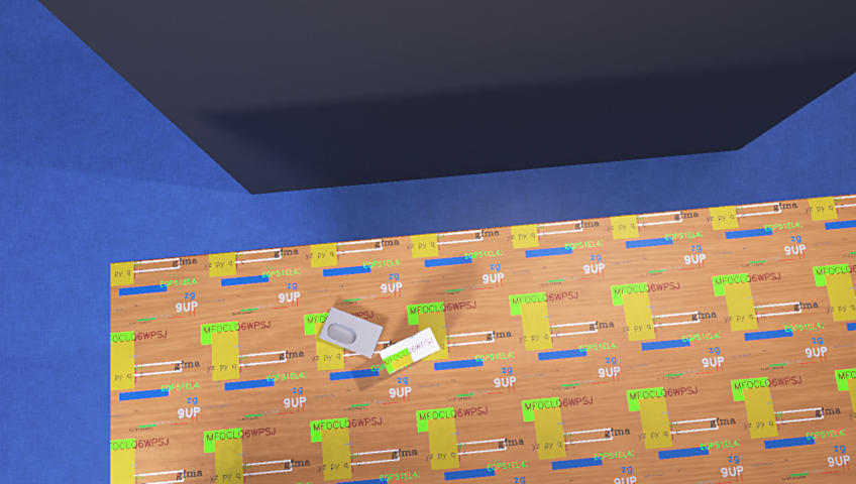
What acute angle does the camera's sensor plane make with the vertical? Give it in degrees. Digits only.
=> 79
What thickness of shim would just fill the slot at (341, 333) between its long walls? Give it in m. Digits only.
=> 0.026
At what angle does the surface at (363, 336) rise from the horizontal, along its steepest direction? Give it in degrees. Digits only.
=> 0
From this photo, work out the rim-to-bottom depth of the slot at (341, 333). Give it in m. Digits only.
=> 0.012
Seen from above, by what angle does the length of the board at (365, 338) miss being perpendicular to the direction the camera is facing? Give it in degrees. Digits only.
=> 21
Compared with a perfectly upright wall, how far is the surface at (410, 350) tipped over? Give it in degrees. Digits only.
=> 90
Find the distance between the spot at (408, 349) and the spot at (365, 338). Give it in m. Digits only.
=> 0.100
